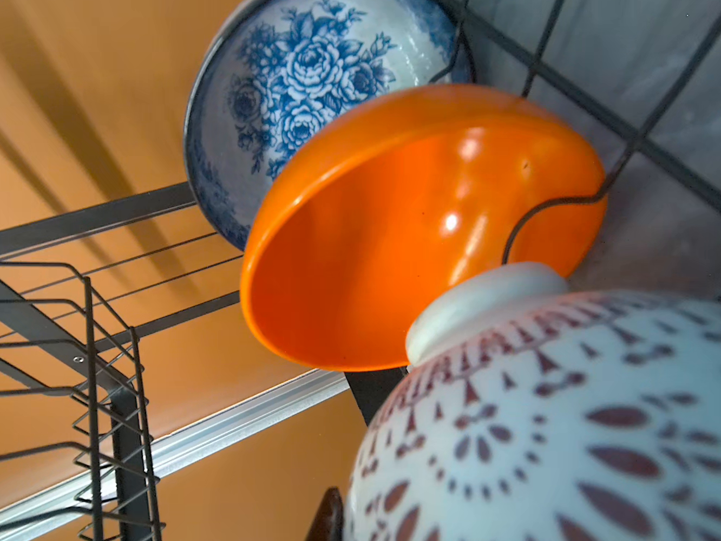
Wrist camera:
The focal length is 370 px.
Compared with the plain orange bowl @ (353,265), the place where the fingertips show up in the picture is lower.
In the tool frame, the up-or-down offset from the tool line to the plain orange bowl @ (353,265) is 1.3 inches up.
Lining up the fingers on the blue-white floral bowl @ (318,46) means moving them 0.7 inches left and 4.2 inches up.
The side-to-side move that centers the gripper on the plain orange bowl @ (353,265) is 0.1 inches left.
